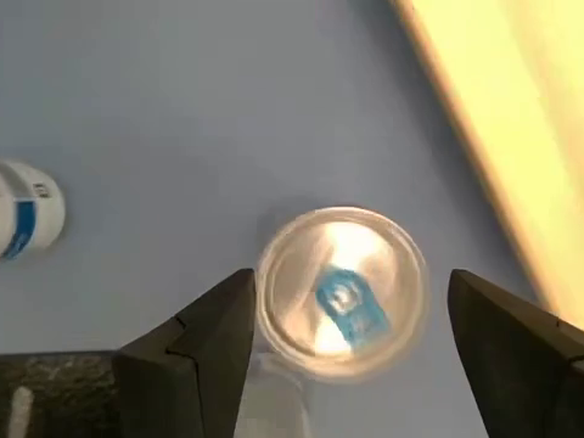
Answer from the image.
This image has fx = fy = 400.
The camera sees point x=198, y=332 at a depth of 2.8 in.
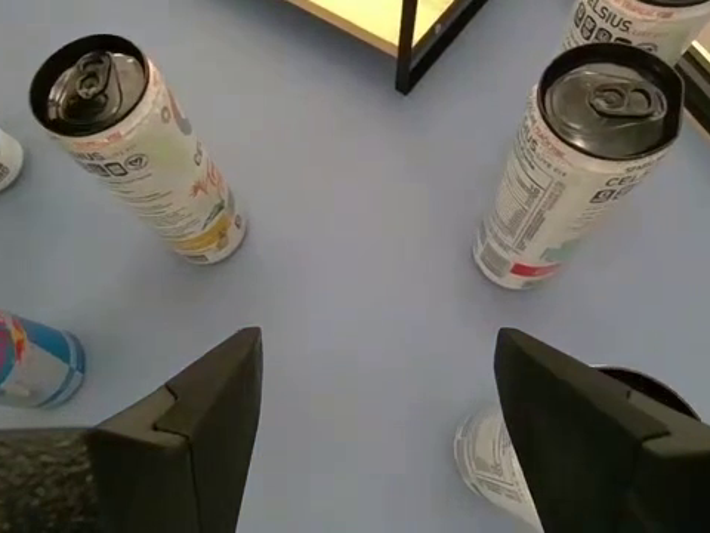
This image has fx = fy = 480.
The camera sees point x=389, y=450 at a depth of 11.4 in.
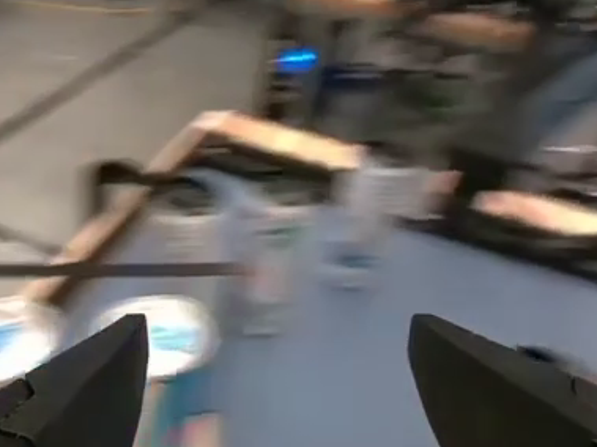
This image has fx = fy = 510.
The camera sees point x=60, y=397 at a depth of 2.5 in.
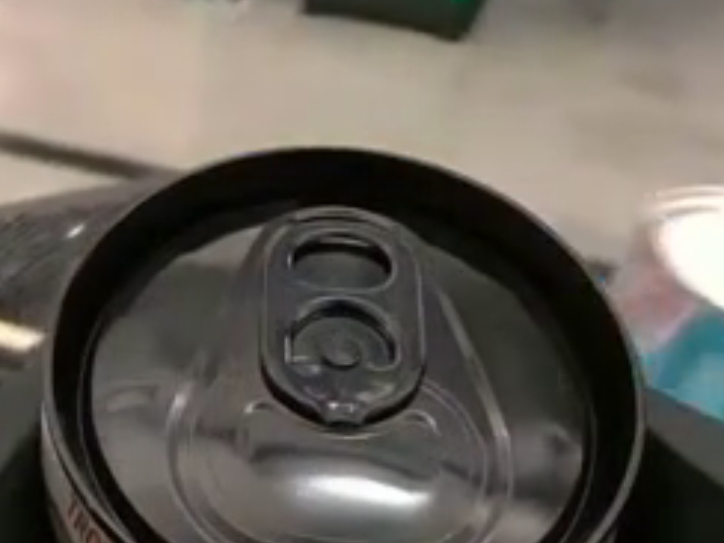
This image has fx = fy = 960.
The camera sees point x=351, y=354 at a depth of 3.7 in.
